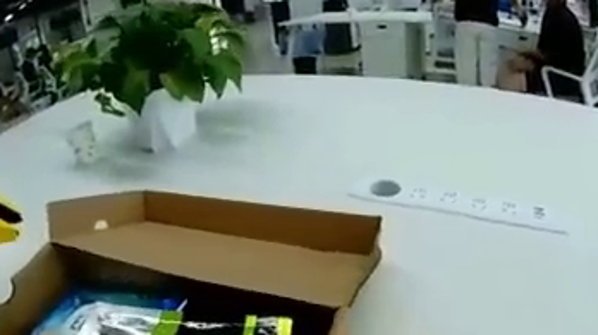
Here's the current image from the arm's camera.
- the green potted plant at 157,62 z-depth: 563 mm
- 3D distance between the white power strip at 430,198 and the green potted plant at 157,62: 483 mm
